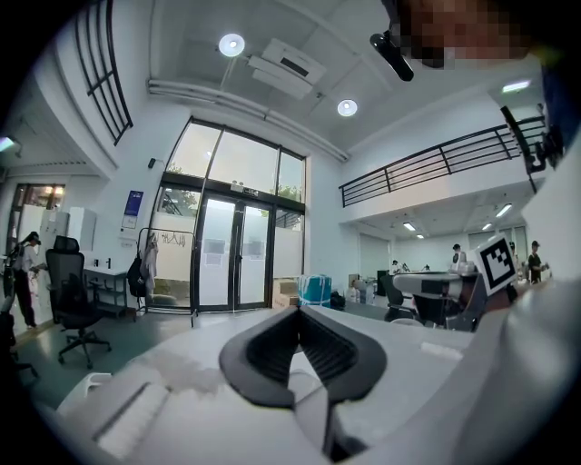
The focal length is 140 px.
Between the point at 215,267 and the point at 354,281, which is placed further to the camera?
the point at 354,281

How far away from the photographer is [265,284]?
114.54 inches

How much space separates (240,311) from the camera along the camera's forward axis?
2.508 m

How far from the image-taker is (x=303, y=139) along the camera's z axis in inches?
137.37

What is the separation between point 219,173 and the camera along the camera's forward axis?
2.629 meters

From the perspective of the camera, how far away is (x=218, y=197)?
102.03 inches

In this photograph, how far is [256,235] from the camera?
9.634ft

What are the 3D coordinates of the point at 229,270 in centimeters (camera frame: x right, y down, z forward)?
(-130.0, 68.1, 256.8)

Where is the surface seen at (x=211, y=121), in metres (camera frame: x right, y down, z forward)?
(-2.073, -2.898, 2.513)

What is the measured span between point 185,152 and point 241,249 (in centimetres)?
252.1

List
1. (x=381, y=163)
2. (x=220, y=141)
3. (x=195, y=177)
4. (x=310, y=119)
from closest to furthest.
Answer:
(x=195, y=177) < (x=220, y=141) < (x=381, y=163) < (x=310, y=119)

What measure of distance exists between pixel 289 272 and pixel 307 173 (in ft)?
9.073

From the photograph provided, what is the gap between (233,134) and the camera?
2.864 metres

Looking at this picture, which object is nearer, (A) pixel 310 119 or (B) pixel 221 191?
(B) pixel 221 191

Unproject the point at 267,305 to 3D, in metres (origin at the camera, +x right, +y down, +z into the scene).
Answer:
(-0.592, 1.555, 2.855)

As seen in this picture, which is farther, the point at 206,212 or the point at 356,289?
the point at 356,289

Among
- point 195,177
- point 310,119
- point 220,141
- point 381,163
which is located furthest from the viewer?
point 310,119

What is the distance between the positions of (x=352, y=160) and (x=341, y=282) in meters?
3.827

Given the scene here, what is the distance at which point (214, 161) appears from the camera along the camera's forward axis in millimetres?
2587

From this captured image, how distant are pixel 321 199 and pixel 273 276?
93.93 inches

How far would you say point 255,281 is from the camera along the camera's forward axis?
2811 mm

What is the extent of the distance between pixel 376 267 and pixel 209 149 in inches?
255.31

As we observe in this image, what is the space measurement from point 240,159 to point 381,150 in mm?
3764
